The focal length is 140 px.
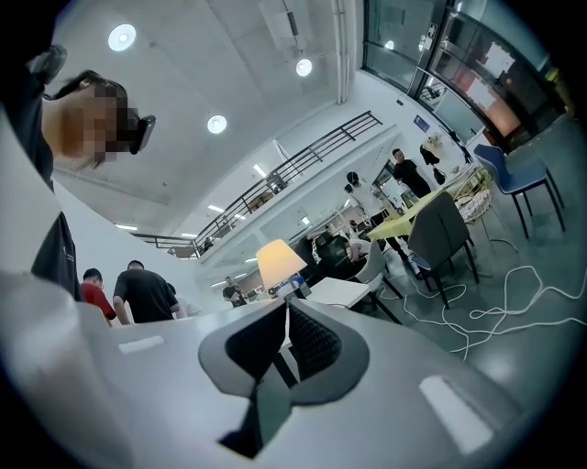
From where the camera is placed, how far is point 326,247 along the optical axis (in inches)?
84.62

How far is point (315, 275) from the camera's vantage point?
79.25 inches

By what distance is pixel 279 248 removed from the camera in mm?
672

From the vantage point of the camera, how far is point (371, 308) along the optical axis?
144.0 centimetres

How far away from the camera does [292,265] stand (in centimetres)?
61.6

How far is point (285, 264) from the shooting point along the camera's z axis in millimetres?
620

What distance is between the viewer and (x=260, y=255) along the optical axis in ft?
2.204

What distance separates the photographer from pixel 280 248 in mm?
671
